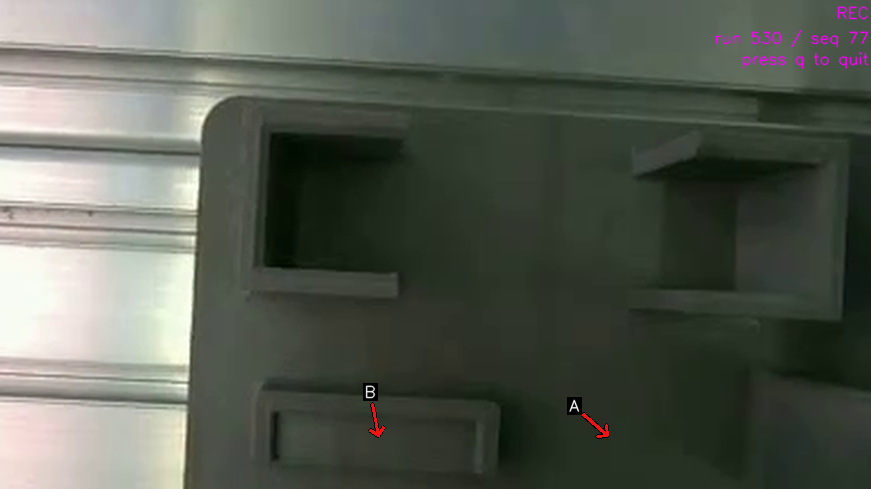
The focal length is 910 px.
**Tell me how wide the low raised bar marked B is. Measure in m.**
Close to 0.018 meters.

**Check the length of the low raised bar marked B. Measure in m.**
Roughly 0.057 meters.

